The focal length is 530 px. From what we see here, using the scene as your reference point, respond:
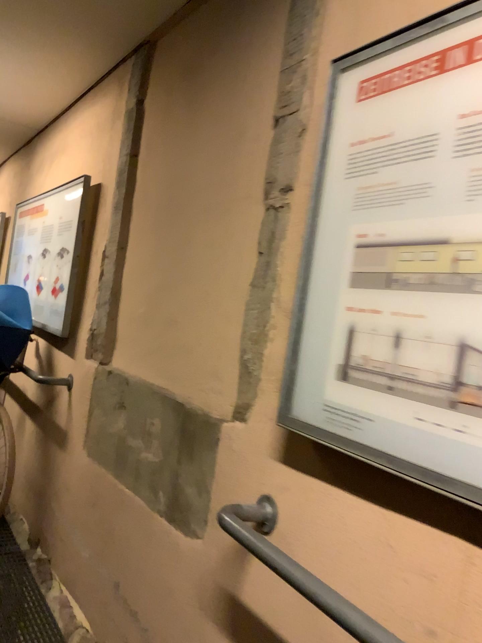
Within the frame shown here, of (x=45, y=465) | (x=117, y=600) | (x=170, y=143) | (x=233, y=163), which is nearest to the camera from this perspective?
(x=233, y=163)

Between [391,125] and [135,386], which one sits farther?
[135,386]

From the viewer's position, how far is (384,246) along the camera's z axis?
3.63 ft

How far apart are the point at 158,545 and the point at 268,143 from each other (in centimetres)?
139

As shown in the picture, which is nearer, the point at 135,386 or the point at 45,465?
the point at 135,386

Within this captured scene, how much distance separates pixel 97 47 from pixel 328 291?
2.17m

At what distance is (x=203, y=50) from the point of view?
7.21 ft

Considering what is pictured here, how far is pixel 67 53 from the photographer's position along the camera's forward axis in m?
2.77

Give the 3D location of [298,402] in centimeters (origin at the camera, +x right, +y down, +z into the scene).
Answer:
(14, 21, 126)

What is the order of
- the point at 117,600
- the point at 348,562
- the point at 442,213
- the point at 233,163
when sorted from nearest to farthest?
the point at 442,213
the point at 348,562
the point at 233,163
the point at 117,600

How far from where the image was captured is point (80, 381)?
2695 mm

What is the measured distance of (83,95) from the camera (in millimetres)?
3365

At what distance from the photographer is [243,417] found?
5.05 ft

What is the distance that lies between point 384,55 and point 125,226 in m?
1.75

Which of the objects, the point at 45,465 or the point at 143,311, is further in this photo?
the point at 45,465

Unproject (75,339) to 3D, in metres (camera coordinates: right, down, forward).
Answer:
(-0.90, 0.13, 2.91)

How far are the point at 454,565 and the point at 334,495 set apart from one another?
0.31 meters

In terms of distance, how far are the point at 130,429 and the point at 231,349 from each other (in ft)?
2.43

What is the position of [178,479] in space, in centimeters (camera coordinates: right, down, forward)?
(-21, 57, 183)

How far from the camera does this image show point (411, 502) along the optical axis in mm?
994

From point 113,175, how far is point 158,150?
17.4 inches

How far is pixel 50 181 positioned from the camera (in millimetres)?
3924

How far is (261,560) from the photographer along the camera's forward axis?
111 cm
